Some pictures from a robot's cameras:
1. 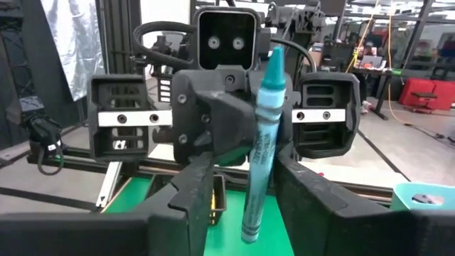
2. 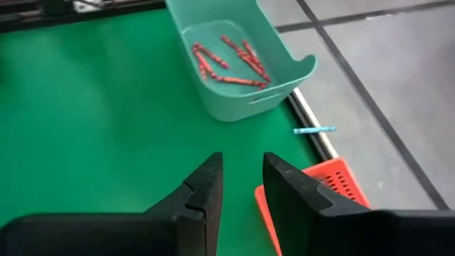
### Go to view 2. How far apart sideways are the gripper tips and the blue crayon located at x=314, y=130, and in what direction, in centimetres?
right by 15 centimeters

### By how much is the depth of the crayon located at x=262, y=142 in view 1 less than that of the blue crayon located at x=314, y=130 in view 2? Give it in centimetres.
32 centimeters

